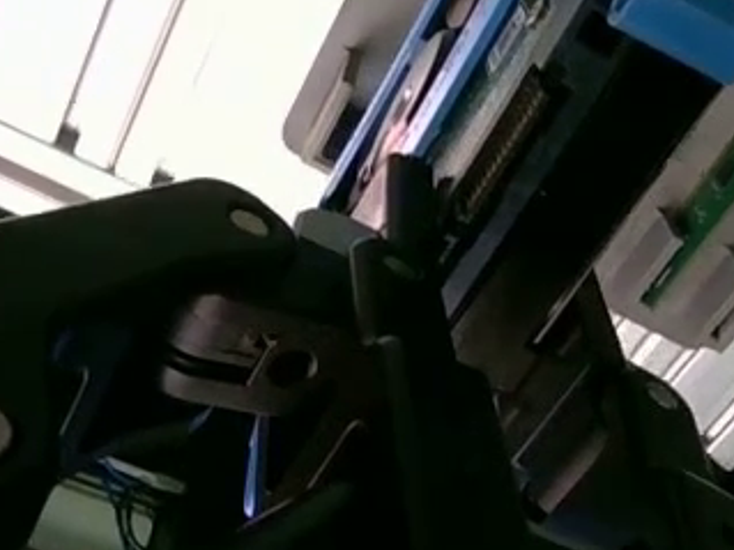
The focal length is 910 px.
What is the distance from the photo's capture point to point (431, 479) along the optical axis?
83 millimetres

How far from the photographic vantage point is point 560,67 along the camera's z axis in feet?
0.42

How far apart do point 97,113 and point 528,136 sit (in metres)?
0.27

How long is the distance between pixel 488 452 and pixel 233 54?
0.29m

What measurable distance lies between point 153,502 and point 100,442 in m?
1.26

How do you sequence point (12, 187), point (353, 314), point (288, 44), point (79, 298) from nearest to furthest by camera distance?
point (79, 298)
point (353, 314)
point (288, 44)
point (12, 187)

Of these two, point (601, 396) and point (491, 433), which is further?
point (601, 396)

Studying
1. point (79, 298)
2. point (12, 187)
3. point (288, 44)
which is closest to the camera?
point (79, 298)

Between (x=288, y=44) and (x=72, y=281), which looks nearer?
(x=72, y=281)

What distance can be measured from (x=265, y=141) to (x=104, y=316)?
10.98 inches

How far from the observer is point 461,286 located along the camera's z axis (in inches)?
5.45

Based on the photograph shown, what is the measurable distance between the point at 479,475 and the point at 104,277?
4.3 centimetres

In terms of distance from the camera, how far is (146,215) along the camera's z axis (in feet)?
0.35

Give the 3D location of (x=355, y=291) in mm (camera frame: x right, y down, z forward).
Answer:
(-1, 2, 114)

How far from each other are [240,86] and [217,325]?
0.26m

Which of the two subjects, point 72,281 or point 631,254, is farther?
point 631,254

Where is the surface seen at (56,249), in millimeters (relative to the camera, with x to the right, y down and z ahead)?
(-32, -2, 95)

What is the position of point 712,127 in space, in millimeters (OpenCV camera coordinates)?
(131, -56, 343)

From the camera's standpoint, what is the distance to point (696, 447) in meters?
0.12

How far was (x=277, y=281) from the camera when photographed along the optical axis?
11.3 centimetres

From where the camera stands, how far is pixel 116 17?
34.6 cm

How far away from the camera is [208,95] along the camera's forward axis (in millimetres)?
358

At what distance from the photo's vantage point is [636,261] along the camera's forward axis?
1.184 ft
